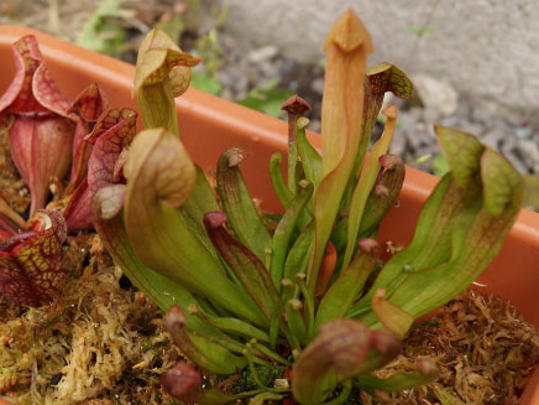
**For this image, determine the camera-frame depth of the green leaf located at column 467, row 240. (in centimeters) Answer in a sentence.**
The camera is 38.1 cm from the green leaf located at column 467, row 240.

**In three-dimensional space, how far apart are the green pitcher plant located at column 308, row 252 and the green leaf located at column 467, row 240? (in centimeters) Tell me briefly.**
Straight line: 8.0 cm.

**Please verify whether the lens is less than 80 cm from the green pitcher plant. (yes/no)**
Yes.

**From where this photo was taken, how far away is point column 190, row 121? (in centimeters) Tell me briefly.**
Around 49.9 cm.

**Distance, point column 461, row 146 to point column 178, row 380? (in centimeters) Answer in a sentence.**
My estimate is 14.3 cm.

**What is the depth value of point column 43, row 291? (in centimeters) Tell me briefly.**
44.2 cm or so.

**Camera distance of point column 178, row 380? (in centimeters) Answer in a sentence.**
I'd estimate 36.1 cm.

